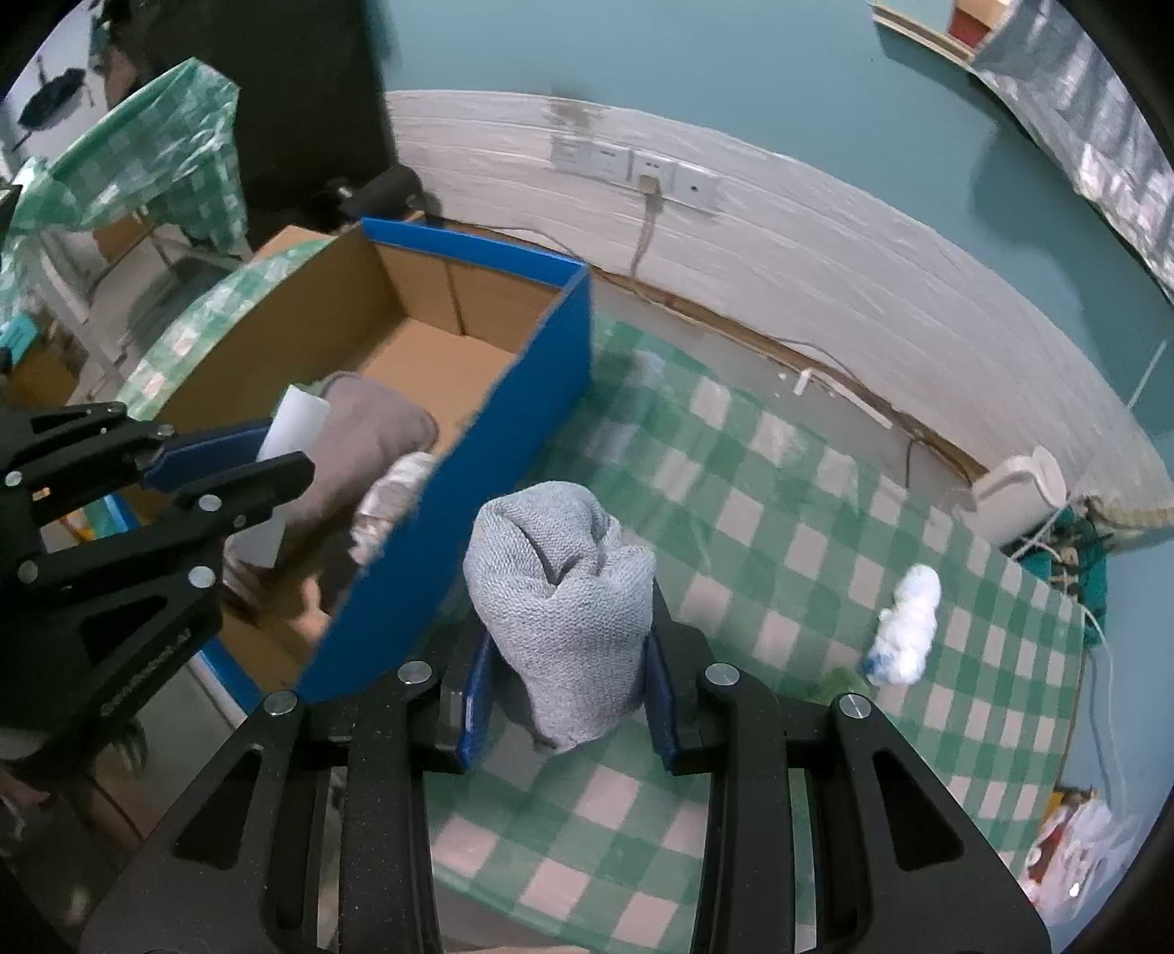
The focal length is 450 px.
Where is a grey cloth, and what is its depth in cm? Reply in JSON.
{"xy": [560, 594], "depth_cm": 8.2}
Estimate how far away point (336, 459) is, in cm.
28.0
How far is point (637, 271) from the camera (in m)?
0.90
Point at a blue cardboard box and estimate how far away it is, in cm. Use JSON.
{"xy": [475, 326], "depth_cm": 36.8}
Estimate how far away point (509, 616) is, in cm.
8.2
